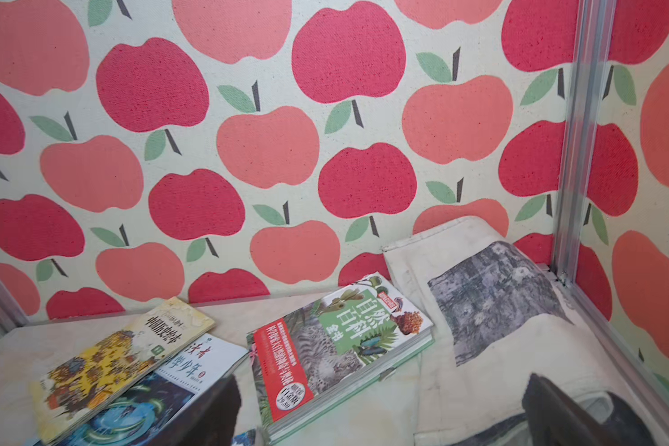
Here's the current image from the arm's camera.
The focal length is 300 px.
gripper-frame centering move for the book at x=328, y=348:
74 millimetres to the left, 258 millimetres down
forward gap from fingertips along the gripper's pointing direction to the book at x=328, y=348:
260 millimetres
